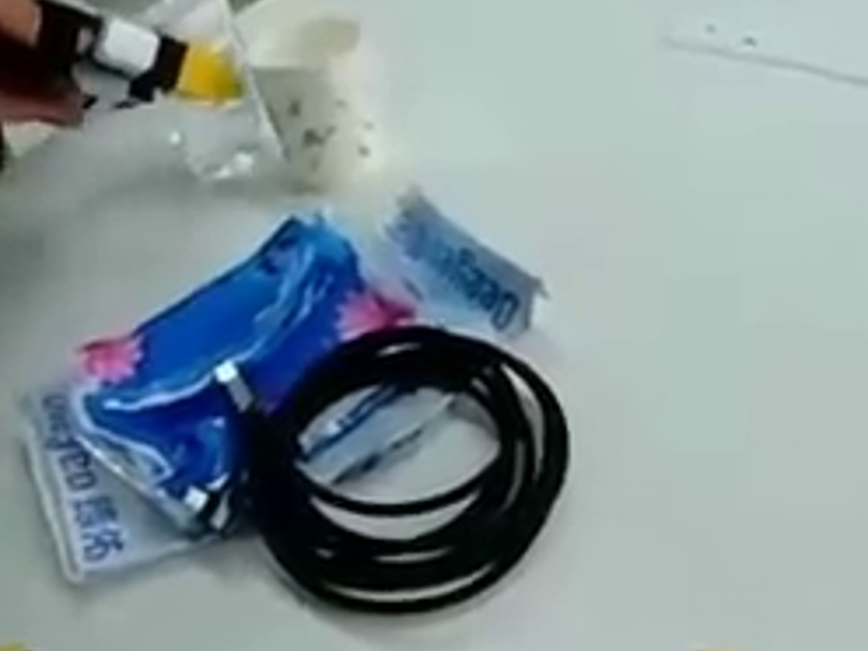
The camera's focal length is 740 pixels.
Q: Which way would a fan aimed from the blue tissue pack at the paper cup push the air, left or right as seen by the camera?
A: Right
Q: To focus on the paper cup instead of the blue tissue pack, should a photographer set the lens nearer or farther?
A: Farther
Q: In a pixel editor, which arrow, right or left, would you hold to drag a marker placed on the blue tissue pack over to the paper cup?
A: Right
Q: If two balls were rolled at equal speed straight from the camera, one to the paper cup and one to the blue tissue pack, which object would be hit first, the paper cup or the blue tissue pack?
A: The blue tissue pack
